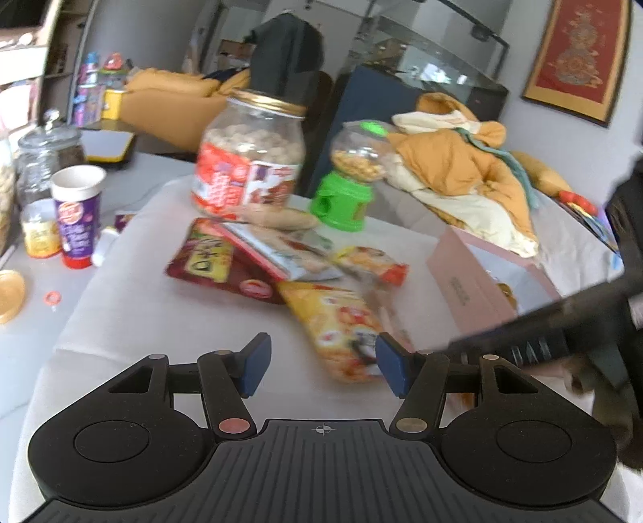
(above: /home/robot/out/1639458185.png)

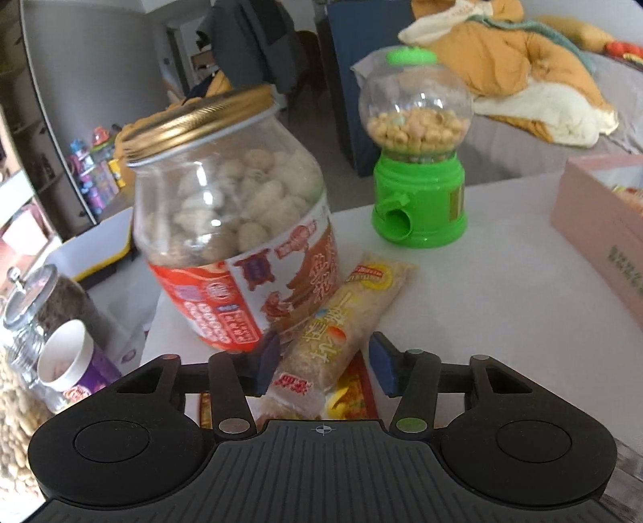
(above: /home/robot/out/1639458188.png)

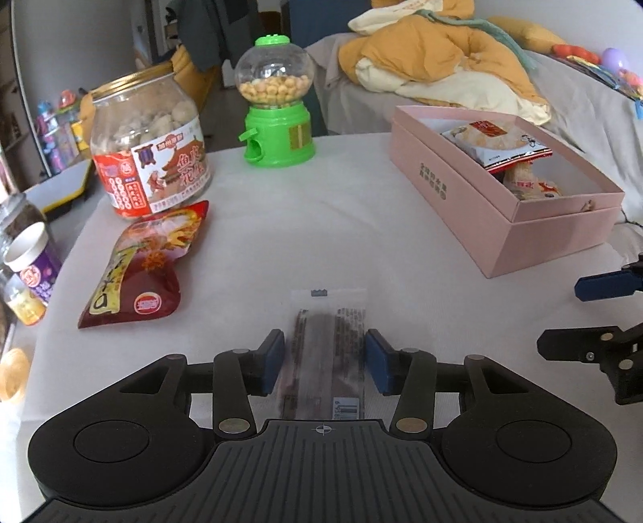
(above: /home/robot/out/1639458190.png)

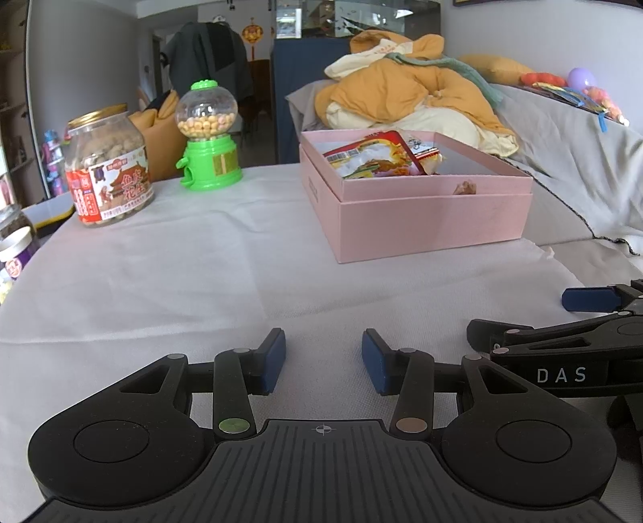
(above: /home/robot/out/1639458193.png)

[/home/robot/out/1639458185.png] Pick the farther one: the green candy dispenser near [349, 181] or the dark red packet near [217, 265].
green candy dispenser

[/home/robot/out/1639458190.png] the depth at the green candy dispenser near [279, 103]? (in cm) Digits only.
28.2

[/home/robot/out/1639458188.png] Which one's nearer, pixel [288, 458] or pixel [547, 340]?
pixel [288, 458]

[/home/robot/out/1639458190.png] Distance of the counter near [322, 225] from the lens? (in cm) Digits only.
24.2

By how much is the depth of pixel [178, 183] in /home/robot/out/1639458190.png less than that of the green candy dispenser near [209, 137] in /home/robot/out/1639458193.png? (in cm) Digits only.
9.9

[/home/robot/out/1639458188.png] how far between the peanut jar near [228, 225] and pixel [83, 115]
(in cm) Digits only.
317.4

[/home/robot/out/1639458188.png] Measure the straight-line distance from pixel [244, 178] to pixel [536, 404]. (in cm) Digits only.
14.0

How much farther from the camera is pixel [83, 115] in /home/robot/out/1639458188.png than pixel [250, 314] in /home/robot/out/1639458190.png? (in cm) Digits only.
172.4

